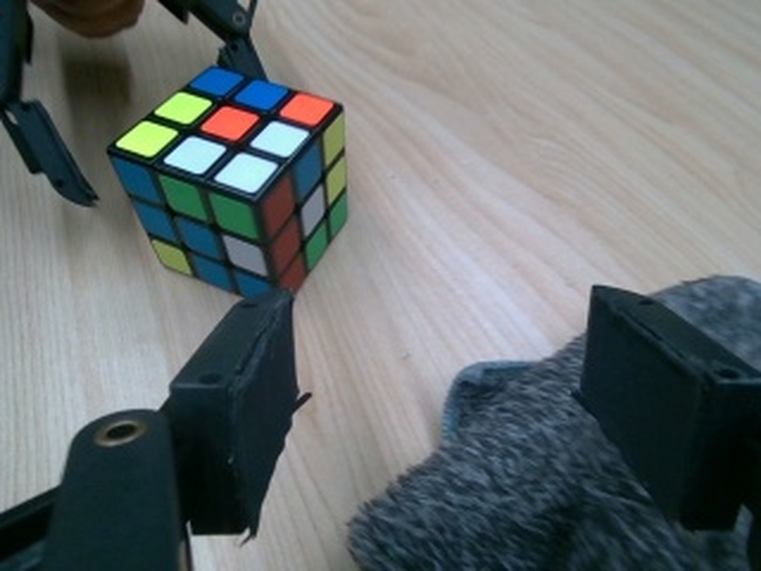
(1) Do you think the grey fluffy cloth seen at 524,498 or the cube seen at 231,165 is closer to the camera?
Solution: The grey fluffy cloth
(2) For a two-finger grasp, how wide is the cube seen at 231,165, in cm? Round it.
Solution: ~9 cm
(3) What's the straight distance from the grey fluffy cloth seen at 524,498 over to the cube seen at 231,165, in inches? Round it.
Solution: ~5 in
